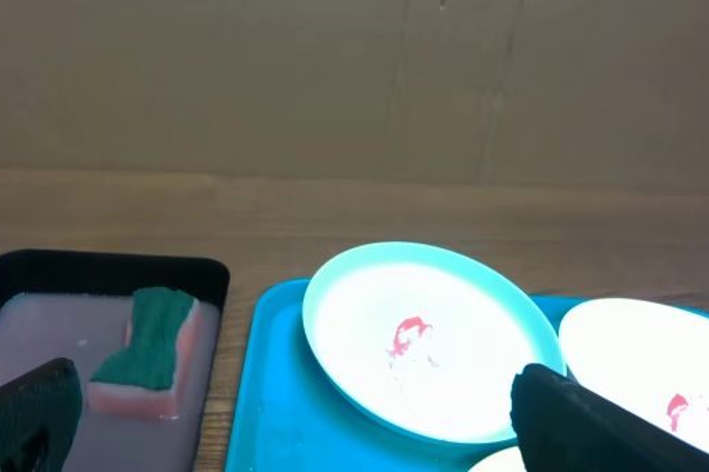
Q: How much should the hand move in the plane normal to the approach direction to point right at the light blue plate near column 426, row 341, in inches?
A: Right: 3.9 in / down: 6.2 in.
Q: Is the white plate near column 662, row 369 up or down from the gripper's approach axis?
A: Down.
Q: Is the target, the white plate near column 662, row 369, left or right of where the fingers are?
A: Right.
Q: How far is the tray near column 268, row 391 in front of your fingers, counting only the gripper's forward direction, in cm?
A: About 14.8 cm.
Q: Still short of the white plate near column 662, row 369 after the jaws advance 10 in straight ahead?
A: No.
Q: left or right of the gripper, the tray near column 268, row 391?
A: Left.
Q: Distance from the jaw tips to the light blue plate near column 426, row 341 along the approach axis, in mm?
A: About 196 mm.
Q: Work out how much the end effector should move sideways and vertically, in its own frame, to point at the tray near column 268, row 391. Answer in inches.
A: Left: 0.8 in / down: 6.2 in.
